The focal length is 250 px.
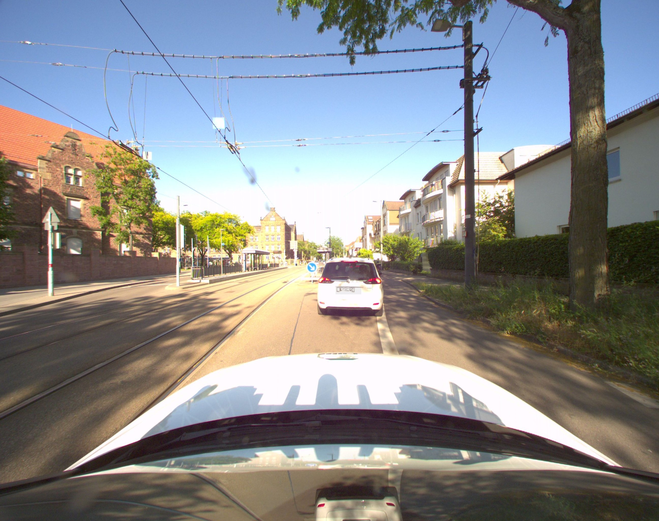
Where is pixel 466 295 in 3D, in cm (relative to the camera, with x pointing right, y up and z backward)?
(410, -113, -766)

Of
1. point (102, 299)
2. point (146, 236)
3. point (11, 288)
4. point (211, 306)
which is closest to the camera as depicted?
point (211, 306)

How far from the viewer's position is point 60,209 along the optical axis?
2961cm

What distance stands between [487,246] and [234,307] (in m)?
12.0

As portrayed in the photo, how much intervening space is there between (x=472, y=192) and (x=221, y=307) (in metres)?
9.52

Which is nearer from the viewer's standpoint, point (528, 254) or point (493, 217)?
point (528, 254)

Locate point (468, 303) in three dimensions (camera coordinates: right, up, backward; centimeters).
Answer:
(379, -122, -694)

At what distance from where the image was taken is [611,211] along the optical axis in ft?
37.0

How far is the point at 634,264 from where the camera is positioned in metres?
6.45

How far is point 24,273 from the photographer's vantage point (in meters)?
15.1

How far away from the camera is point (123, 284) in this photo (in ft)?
57.5

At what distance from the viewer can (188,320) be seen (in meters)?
6.65

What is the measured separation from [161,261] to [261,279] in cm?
1740

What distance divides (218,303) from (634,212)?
17.4 meters

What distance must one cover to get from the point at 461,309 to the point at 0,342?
10.7m

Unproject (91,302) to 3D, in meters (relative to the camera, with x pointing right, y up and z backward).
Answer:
(-9.79, -1.75, -9.97)

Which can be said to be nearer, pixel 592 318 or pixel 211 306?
pixel 592 318

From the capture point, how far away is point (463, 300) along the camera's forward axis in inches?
313

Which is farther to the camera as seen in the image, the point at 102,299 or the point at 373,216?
the point at 373,216

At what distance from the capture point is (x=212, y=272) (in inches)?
903

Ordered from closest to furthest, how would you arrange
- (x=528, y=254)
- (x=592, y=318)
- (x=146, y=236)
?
1. (x=592, y=318)
2. (x=528, y=254)
3. (x=146, y=236)

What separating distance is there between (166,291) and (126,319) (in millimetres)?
7103

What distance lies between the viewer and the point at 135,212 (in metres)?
30.7
